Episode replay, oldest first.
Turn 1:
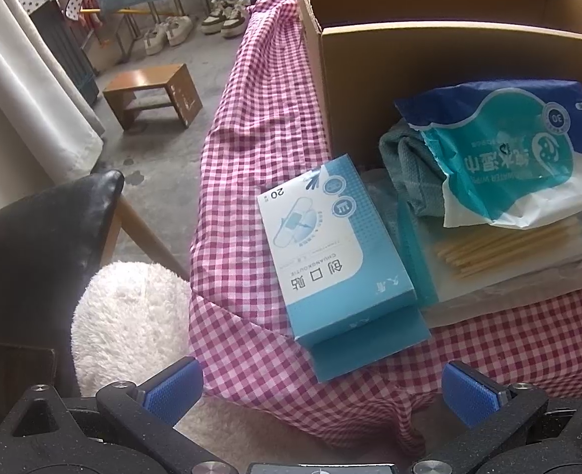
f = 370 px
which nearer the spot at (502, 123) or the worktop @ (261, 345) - The spot at (502, 123).
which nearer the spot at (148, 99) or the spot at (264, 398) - The spot at (264, 398).
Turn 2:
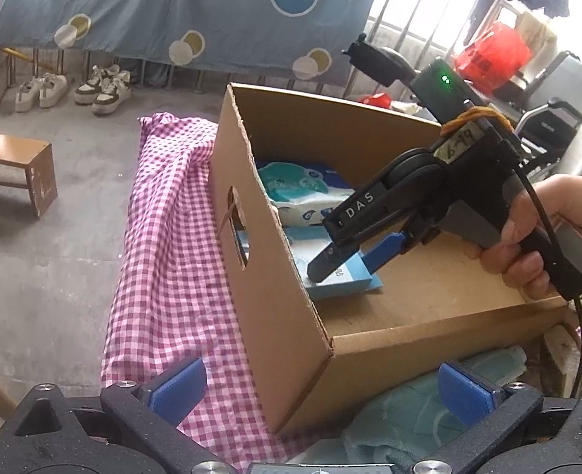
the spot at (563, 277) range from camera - 0.171 m.
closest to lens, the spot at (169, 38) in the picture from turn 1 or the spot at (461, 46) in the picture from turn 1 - The spot at (461, 46) in the picture from turn 1.
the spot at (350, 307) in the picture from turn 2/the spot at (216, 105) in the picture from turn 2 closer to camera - The spot at (350, 307) in the picture from turn 2.
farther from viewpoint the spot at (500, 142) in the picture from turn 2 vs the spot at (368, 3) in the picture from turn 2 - The spot at (368, 3) in the picture from turn 2.
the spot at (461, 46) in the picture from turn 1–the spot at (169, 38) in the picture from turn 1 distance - 1.680 m.
